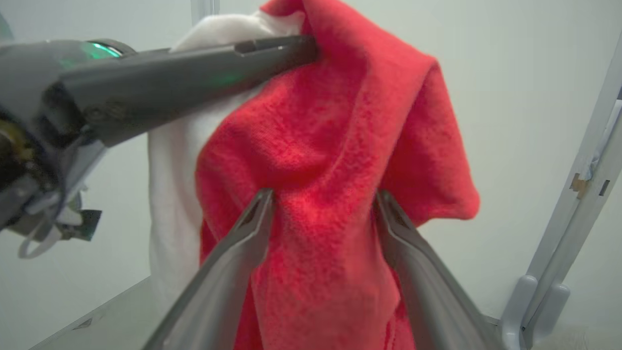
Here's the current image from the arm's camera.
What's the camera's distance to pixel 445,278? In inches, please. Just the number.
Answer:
2.7
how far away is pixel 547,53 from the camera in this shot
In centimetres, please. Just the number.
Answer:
43.3
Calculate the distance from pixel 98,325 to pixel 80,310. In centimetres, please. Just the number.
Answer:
11.4
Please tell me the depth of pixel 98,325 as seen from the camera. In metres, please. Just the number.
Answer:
0.619
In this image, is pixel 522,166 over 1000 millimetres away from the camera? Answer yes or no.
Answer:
no
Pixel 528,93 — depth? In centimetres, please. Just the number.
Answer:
46.4
